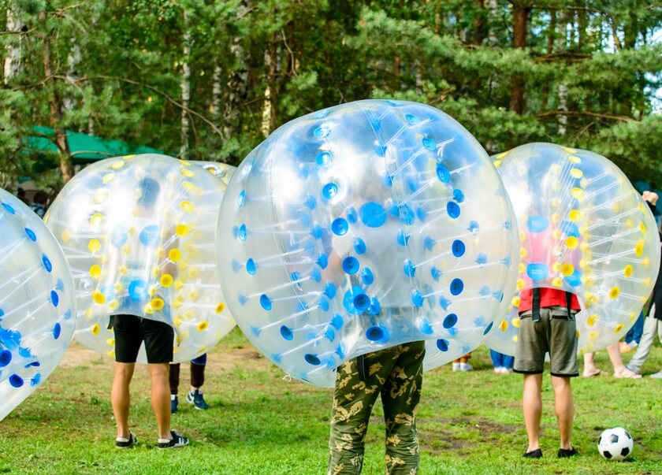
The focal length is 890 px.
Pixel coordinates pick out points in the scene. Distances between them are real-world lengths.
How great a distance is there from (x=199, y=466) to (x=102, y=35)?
25.1 ft

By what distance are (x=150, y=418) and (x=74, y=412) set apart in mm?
729

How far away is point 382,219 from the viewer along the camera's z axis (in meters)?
3.89

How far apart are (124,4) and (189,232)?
9.41m

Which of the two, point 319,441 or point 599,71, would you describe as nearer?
point 319,441

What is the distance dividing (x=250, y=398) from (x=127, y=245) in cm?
347

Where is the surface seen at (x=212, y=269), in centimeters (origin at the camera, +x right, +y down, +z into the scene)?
(-79, 22, 593)

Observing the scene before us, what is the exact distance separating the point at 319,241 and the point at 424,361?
1.08 meters

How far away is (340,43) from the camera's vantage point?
15.1 metres

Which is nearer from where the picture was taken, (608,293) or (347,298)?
(347,298)

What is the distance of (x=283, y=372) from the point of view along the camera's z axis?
35.2 ft

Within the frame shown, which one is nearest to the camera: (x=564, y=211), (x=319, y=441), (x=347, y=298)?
(x=347, y=298)

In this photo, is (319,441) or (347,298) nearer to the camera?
(347,298)

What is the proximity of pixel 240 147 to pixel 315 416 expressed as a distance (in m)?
6.03

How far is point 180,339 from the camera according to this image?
6.13m

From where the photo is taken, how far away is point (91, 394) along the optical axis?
878cm

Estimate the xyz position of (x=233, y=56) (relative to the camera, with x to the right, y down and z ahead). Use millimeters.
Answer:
(-1561, -2907, 14234)

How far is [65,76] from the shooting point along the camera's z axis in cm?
1205

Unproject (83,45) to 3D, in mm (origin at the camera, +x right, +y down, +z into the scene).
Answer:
(-3301, -2569, 11859)

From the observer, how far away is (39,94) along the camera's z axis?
38.2 ft

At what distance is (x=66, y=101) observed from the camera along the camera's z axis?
12477 millimetres

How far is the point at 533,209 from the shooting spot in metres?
5.60

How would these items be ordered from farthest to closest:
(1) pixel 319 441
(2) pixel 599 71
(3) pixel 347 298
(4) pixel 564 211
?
(2) pixel 599 71 > (1) pixel 319 441 > (4) pixel 564 211 > (3) pixel 347 298
